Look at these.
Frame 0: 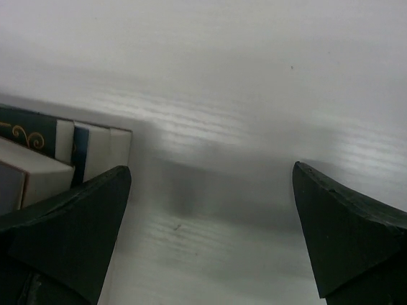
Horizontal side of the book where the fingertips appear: right
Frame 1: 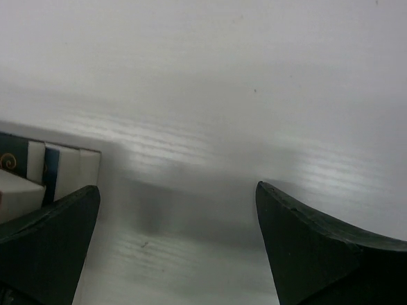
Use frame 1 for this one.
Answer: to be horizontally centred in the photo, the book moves right.
